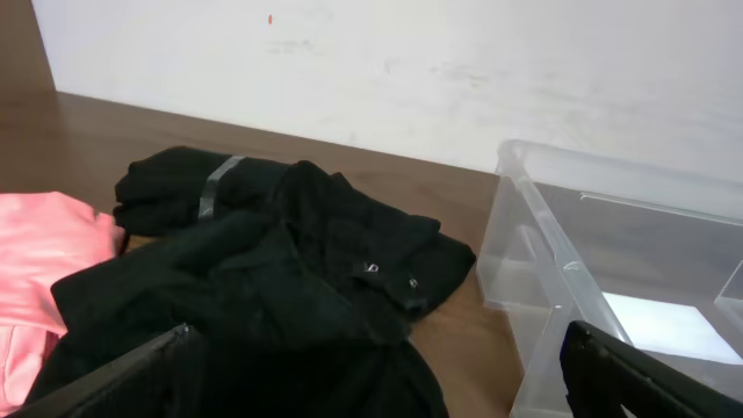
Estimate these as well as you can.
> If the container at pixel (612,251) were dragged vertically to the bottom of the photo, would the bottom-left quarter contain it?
no
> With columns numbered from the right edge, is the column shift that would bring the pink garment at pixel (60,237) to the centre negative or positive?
negative
